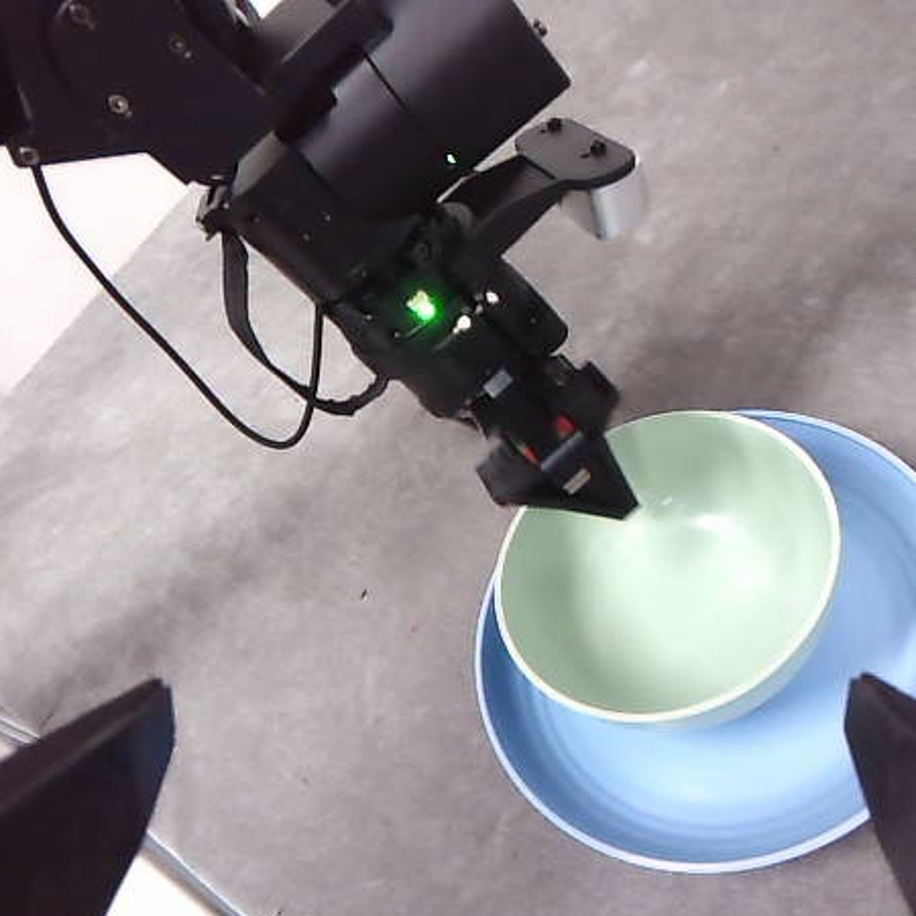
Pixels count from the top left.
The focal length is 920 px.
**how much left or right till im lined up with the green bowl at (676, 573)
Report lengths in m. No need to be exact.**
0.07 to the right

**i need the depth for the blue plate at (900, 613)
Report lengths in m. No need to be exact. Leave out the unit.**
0.35

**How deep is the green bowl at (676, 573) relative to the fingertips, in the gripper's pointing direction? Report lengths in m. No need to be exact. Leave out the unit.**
0.25

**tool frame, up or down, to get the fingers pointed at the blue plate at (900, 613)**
down

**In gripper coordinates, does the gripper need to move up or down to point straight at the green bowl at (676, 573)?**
down

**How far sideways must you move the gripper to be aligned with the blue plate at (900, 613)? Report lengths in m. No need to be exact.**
0.15 to the right

